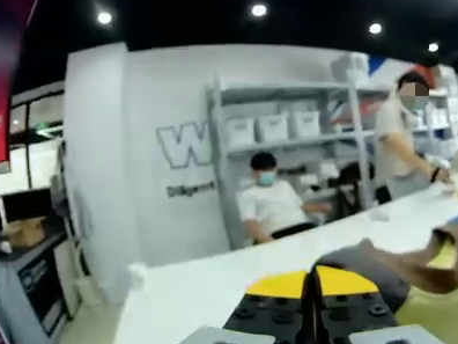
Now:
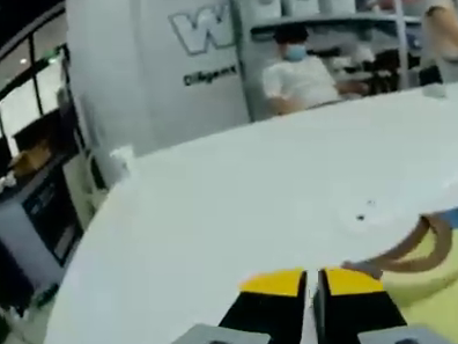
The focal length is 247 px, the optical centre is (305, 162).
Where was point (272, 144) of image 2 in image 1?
[251, 272]
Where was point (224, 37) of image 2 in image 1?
[204, 155]
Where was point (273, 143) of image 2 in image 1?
[251, 271]
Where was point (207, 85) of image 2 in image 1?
[188, 198]
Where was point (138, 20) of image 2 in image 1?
[128, 126]
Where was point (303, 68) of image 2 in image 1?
[274, 193]
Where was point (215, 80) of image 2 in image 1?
[195, 194]
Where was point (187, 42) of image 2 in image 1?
[171, 155]
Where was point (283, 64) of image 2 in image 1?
[257, 189]
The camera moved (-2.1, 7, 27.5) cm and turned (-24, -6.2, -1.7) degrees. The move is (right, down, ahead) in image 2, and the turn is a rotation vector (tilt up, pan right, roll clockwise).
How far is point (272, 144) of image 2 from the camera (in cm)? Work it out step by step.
Match in image 1: (251, 272)
Lens distortion: too large to triangulate
Depth ≈ 61.5 cm
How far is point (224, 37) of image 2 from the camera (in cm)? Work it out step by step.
Match in image 1: (204, 155)
Lens distortion: too large to triangulate
Depth ≈ 213.6 cm
